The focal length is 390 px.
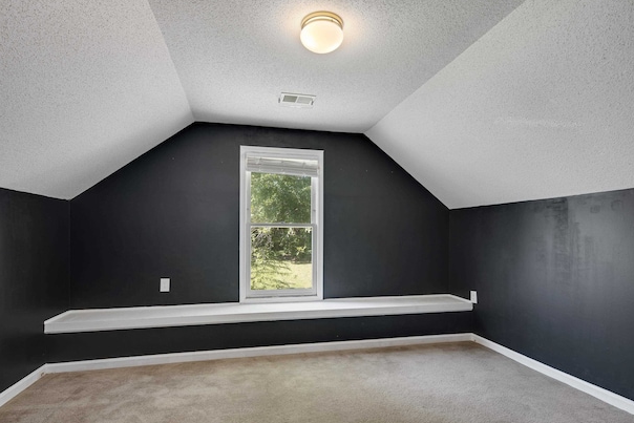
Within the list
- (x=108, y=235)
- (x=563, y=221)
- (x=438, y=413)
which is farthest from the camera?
(x=108, y=235)

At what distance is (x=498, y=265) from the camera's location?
3.84 metres

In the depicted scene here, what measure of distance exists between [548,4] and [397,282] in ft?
10.6

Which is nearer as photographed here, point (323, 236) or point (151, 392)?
point (151, 392)

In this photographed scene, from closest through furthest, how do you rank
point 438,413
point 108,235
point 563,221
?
point 438,413 < point 563,221 < point 108,235

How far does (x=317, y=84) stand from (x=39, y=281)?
2.74 m

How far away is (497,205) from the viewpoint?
3852 millimetres

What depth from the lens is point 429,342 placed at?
407 centimetres

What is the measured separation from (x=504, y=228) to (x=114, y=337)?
3.72m

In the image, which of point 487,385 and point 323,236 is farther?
point 323,236

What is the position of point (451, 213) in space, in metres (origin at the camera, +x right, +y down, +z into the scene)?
(1.62, 0.02, 4.63)

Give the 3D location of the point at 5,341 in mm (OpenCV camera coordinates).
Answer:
(-2158, 902, 2691)

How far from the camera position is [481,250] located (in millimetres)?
4079

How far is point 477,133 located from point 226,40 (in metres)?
2.00

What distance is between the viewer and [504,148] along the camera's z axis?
9.87 ft

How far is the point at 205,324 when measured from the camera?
3.55 meters

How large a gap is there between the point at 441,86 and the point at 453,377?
2311 mm

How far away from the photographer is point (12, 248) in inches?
110

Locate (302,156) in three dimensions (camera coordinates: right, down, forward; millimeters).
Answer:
(-156, -607, 4286)

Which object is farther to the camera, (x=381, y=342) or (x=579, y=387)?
(x=381, y=342)

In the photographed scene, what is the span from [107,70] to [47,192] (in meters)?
1.59

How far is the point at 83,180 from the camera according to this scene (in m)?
3.44

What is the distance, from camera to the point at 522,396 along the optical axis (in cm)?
281
